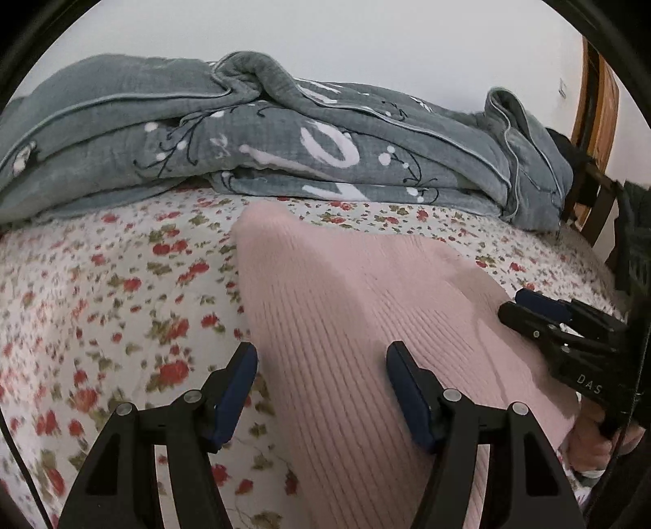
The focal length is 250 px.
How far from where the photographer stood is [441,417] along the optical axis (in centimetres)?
6.9

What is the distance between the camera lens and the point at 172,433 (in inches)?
2.15

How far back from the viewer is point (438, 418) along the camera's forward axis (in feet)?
0.224

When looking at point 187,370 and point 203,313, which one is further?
point 203,313

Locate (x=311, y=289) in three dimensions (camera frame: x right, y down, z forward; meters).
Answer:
(-0.006, 0.004, 0.153)

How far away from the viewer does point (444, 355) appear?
126mm

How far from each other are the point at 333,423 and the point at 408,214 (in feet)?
1.165

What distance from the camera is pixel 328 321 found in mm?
135

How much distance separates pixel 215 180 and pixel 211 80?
18.3 centimetres

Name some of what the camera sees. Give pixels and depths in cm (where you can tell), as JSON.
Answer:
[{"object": "grey quilt", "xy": [285, 155], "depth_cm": 30.9}, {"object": "floral bedsheet", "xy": [102, 293]}]

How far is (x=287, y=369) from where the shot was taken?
0.374 feet

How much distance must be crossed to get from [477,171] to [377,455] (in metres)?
0.505

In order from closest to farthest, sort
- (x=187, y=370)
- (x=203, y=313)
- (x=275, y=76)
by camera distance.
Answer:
1. (x=187, y=370)
2. (x=203, y=313)
3. (x=275, y=76)

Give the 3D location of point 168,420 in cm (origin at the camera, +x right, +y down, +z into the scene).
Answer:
(-4.8, 4.3, 6.0)

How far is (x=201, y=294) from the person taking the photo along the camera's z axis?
196 mm

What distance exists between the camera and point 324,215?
0.335m

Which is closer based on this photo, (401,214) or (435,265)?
(435,265)

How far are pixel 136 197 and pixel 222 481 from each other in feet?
1.302
